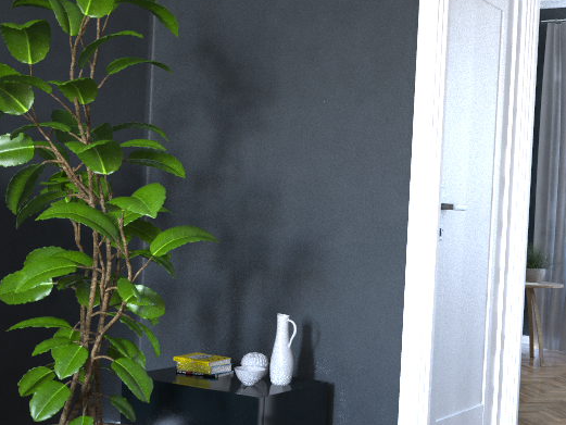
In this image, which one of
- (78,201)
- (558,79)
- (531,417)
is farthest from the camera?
(558,79)

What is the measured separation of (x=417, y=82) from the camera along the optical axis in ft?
11.9

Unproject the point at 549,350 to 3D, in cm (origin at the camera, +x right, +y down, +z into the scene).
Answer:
(224, 116, 794)

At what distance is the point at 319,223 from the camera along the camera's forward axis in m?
3.89

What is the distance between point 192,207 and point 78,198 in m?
0.98

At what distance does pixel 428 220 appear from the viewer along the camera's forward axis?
3586mm

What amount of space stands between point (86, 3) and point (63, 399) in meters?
1.20

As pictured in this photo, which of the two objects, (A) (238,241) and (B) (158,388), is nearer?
(B) (158,388)

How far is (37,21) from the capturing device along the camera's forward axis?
3.13m

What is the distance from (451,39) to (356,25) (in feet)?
1.24

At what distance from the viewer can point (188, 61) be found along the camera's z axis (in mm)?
4309

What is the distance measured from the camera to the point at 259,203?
160 inches

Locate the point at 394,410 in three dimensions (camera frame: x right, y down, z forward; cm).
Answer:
(43, 76, 367)

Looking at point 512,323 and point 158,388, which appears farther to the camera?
point 512,323

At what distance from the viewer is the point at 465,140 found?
3976mm

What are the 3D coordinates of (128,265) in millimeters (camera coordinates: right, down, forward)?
(-462, 162, 2958)

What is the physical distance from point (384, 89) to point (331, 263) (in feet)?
2.36

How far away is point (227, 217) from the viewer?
4.16m

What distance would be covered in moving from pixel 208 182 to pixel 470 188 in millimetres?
1134

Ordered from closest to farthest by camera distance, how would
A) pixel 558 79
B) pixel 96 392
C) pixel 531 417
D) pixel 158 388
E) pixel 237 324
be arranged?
pixel 96 392 < pixel 158 388 < pixel 237 324 < pixel 531 417 < pixel 558 79

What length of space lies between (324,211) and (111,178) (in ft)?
3.25

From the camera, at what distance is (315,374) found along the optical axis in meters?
3.88

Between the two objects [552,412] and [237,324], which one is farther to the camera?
[552,412]
